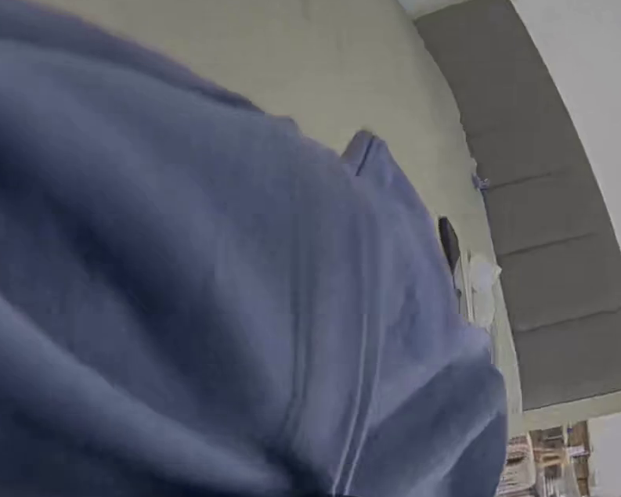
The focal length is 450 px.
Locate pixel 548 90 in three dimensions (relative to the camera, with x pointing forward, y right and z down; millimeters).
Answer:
(951, 568, -407)

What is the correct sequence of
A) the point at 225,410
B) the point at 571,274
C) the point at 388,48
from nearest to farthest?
the point at 225,410 → the point at 388,48 → the point at 571,274

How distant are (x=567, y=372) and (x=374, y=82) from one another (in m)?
0.676

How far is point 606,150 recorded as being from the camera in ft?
6.849

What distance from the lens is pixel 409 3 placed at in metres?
1.243

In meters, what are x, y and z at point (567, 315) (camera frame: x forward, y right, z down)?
(0.781, 0.512, 0.120)

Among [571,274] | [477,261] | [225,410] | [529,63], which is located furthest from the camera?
[529,63]

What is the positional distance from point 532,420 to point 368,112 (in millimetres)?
710

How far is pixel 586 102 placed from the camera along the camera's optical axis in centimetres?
172.4

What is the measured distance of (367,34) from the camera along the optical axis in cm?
48.6

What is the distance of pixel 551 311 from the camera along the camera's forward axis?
0.798m

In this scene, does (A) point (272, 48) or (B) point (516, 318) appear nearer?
(A) point (272, 48)

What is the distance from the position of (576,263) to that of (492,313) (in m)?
0.251

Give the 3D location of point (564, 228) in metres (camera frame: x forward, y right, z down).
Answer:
(0.836, 0.529, -0.057)

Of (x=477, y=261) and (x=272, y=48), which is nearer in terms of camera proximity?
(x=272, y=48)

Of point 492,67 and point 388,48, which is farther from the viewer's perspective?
point 492,67

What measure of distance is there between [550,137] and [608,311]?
417mm

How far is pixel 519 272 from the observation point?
2.784ft

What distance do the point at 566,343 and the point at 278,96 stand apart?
796 mm

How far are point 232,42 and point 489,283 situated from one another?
0.624 meters

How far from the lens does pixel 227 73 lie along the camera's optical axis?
18.4 cm

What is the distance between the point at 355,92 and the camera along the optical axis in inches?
14.07

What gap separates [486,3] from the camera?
111.5 cm
